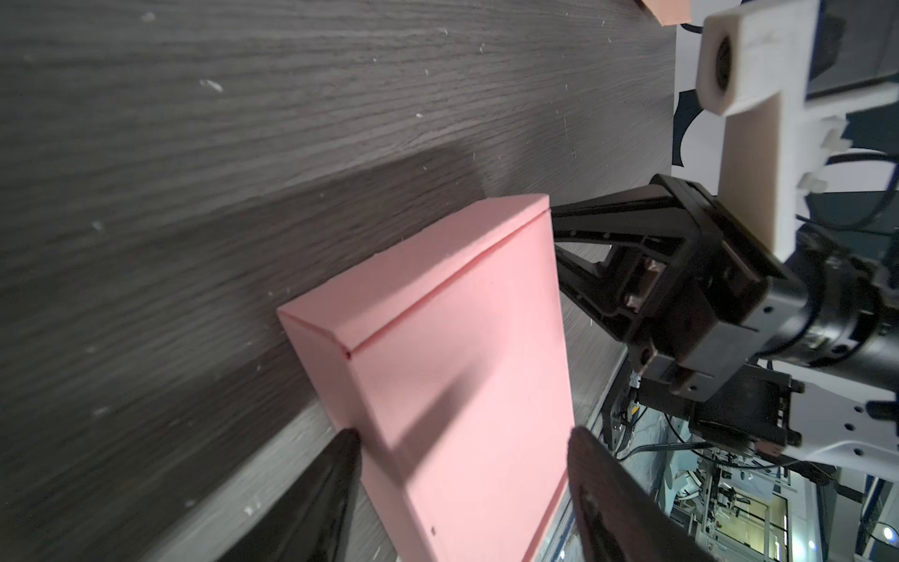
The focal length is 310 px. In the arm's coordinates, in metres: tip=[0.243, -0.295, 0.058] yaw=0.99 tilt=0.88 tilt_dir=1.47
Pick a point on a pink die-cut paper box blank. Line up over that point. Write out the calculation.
Pink die-cut paper box blank: pixel (429, 340)
Going straight down, the gripper lands at: (441, 439)
Gap right in the image: about -0.004 m
Gap up in the image: about 0.031 m
Image right, in the arm's axes = (cos(yaw), sin(yaw)) = (cos(0.99), sin(0.99)) = (0.549, 0.836)
Image up, in the arm's axes = (-sin(yaw), cos(yaw)) = (-0.836, 0.549)
Move = gap right * image right + gap up * image up = -0.004 * (0.549, 0.836) + 0.031 * (-0.836, 0.549) = (-0.028, 0.014) m
New position = tip + move = (0.243, -0.295) + (-0.028, 0.014) = (0.215, -0.281) m
Distance to move = sqrt((-0.028)^2 + 0.014^2) = 0.031 m
Lined up already (within 0.02 m)? 0.031 >= 0.02, so no
